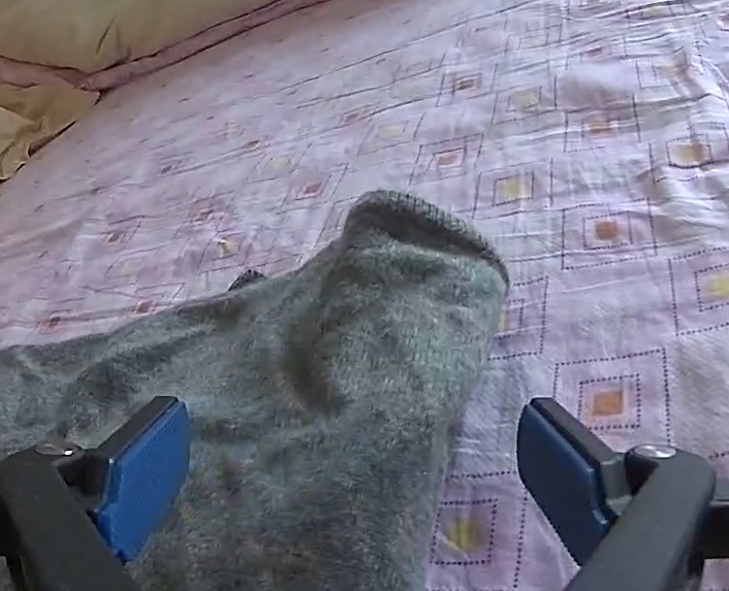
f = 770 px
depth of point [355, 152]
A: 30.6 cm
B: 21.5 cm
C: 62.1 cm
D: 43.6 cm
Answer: D: 43.6 cm
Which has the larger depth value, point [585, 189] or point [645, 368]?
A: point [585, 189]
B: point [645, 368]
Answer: A: point [585, 189]
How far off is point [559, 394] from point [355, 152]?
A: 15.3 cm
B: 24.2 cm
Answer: B: 24.2 cm
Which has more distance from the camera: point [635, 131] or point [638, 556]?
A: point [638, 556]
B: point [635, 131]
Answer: B: point [635, 131]
